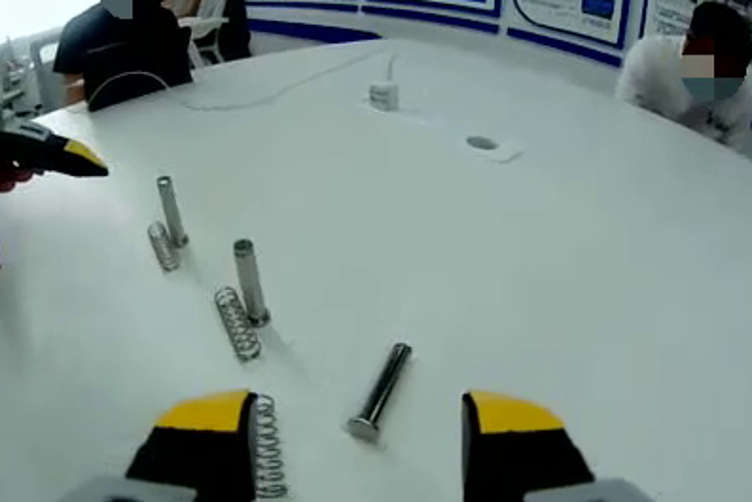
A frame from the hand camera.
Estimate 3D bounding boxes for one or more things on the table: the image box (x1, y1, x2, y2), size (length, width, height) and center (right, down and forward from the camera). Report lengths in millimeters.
1. silver metal pin: [347, 343, 413, 441], [58, 15, 16], [5, 73, 199] mm
2. silver metal pin: [233, 239, 271, 326], [15, 11, 56], [-72, 23, 223] mm

